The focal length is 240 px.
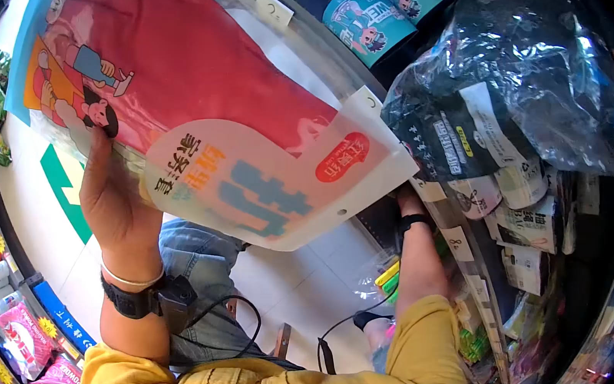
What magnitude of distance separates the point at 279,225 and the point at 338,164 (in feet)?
0.25

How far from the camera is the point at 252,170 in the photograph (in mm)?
156

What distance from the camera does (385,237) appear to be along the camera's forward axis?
55.7cm

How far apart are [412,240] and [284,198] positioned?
0.31 m

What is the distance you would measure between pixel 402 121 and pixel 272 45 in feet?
0.43

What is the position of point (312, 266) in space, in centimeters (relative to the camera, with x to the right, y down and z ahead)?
(1.7, 22.7, 69.3)

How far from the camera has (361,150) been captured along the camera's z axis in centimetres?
17.2

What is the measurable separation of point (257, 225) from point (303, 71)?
131 mm

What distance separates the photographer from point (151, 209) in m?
0.15

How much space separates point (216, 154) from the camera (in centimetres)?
13.9

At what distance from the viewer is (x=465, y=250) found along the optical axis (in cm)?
30.9

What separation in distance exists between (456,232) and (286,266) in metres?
0.51

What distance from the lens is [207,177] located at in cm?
14.8

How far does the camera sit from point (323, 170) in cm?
17.4

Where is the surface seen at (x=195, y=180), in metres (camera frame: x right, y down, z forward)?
(-0.076, -0.008, 0.148)

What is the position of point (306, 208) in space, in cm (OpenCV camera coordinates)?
(-0.1, 1.4, 19.6)

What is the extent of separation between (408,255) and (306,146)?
32.4 cm

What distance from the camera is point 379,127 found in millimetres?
166
